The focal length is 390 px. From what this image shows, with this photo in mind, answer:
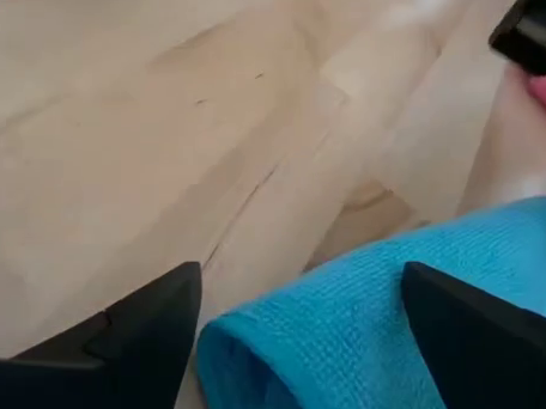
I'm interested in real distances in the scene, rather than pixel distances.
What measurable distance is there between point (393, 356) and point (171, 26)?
0.149 metres

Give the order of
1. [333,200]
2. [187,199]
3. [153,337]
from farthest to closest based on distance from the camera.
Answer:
[333,200] → [187,199] → [153,337]

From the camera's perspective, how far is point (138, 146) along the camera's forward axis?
12.8 centimetres

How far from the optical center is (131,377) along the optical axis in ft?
0.210

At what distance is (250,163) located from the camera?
144 millimetres

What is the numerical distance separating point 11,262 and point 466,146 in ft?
0.688

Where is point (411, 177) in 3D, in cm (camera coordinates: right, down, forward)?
(6.3, -1.2, 17.7)

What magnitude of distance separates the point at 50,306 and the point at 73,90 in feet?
0.237

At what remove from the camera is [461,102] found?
23.1cm

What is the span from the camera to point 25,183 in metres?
0.108

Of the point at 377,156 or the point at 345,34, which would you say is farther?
the point at 345,34

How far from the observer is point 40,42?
0.435 feet

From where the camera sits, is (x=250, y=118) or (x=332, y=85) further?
(x=332, y=85)

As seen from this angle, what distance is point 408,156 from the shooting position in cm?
18.5

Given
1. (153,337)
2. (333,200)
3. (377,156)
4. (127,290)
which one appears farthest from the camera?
(377,156)

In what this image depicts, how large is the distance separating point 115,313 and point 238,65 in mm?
125

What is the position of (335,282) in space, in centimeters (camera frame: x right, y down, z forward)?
(1.7, 2.1, 10.3)

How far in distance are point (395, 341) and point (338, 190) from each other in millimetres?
68

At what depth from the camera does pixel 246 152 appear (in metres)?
0.146

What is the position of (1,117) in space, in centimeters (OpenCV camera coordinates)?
(-8.0, -2.6, 11.4)

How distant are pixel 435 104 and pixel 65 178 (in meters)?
0.190

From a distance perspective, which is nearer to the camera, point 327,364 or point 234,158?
point 327,364

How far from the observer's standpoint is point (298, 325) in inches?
3.56
